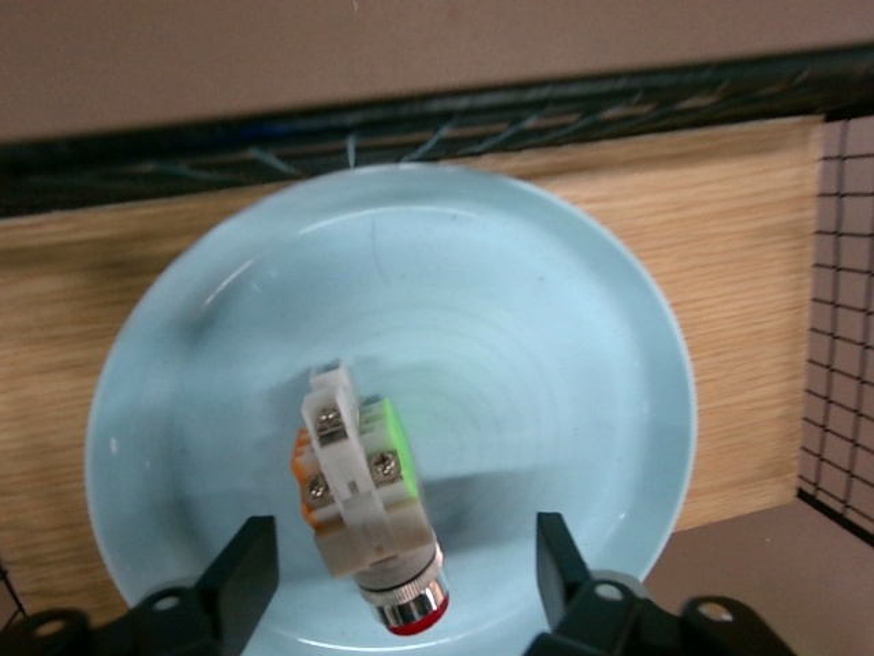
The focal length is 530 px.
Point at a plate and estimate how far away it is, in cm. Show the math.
Pixel: (519, 301)
Endpoints: (92, 410), (695, 410)
Size in pixels = 695 - 92 = 603 px
Physical size ~ 19.0 cm
Distance = focal length * physical size / size in pixels = 530 * 19.0 / 603 = 16.7 cm
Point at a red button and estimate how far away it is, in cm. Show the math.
Pixel: (363, 507)
Endpoints: (306, 519), (418, 485)
Size in pixels = sqrt((418 - 306)**2 + (519 - 485)**2) = 117 px
Physical size ~ 3.1 cm
Distance = focal length * physical size / size in pixels = 530 * 3.1 / 117 = 14.0 cm
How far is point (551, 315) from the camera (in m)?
0.18
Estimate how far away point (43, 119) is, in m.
0.15
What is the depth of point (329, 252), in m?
0.16
